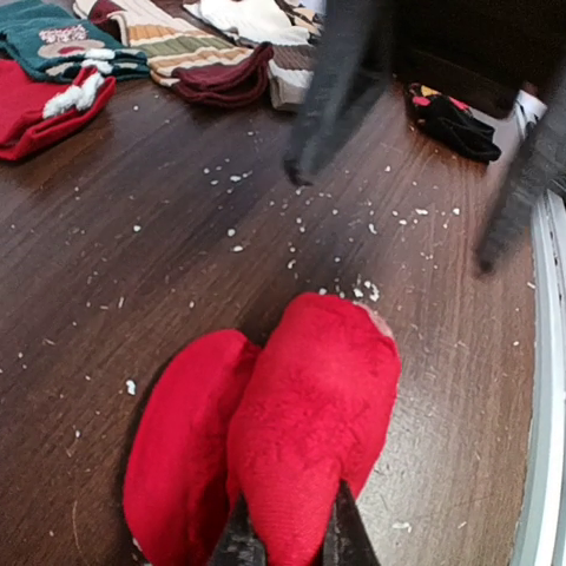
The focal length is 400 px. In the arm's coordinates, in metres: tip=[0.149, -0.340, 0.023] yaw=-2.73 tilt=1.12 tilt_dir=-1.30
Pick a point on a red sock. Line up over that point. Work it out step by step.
Red sock: at (315, 412)
Where the gripper would land: (293, 497)
Error right in the image: about -0.002 m
Error up in the image: about 0.015 m
Image right, in the arm's axes = (cos(yaw), sin(yaw)) = (cos(-2.73), sin(-2.73)) = (-0.916, -0.400)
Image up, in the arm's axes = (-sin(yaw), cos(yaw)) = (0.400, -0.916)
Move = error right * image right + error up * image up = -0.002 * (-0.916, -0.400) + 0.015 * (0.400, -0.916) = (0.008, -0.013) m
Target = tip + move = (0.149, -0.340) + (0.008, -0.013) = (0.157, -0.353) m
Distance to move = sqrt(0.008^2 + (-0.013)^2) = 0.015 m
Lined up before moving (within 0.02 m)? 0.015 < 0.02, so yes
